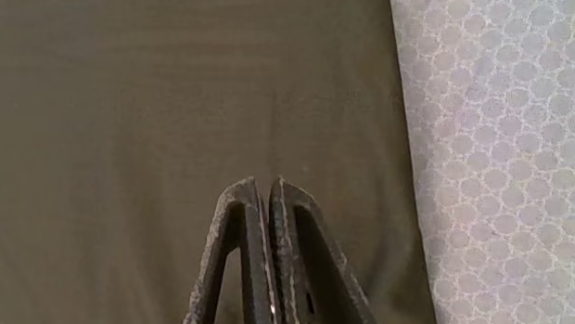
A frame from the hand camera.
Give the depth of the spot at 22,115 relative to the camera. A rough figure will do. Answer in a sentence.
The range from the camera to the spot at 22,115 is 28 cm.

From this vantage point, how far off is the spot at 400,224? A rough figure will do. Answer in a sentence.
The camera sees the spot at 400,224 at a depth of 21 cm.

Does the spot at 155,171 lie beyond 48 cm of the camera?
nope

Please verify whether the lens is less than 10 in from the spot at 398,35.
yep

